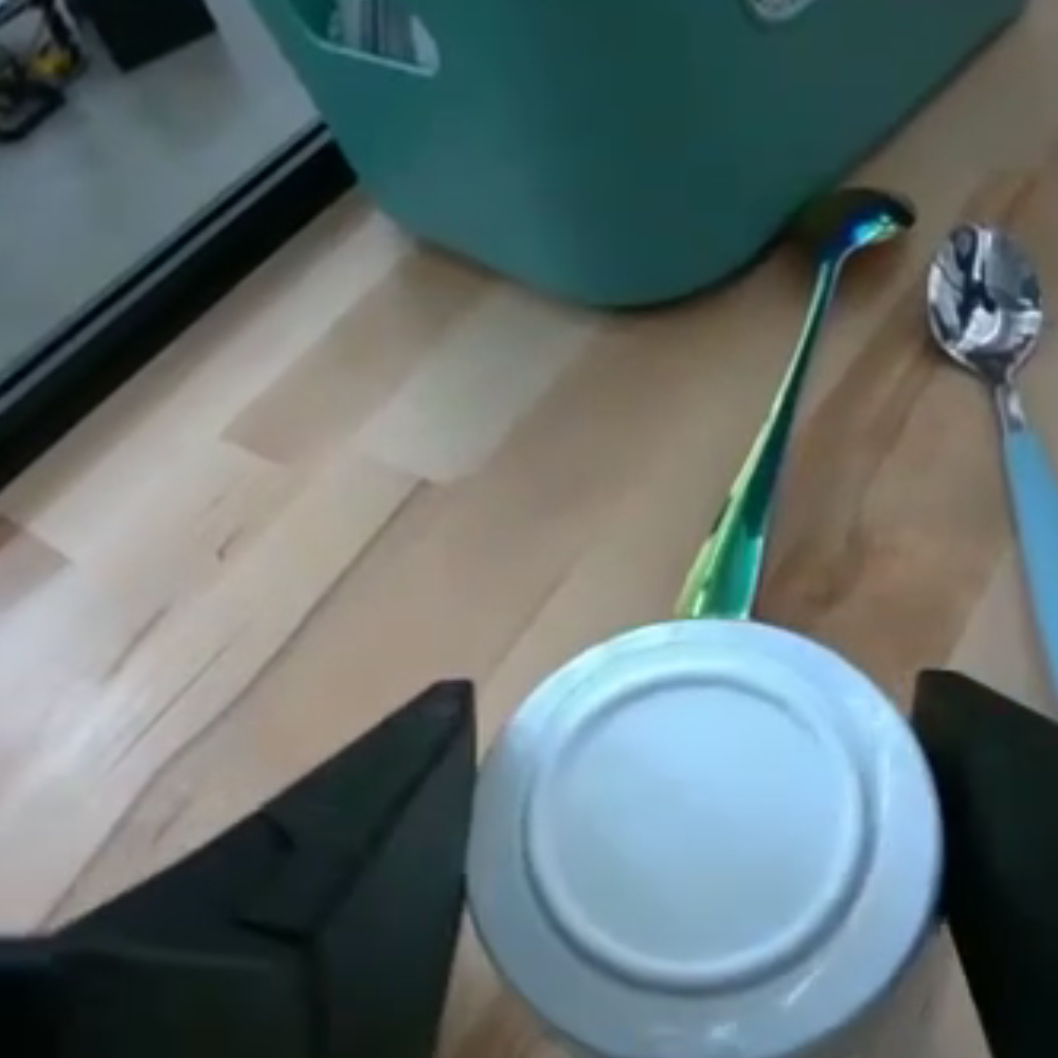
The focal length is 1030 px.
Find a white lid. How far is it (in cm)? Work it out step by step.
Position in the image: (706, 846)
Endpoints: (471, 851), (938, 851)
Apparent span = 938 - 471 = 467 px
Physical span ≈ 4.2 cm
Distance = focal length * physical span / apparent span = 1030 * 4.2 / 467 = 9.3 cm
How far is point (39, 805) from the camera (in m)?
0.240
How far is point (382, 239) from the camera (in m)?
0.360
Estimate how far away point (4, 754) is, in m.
0.252
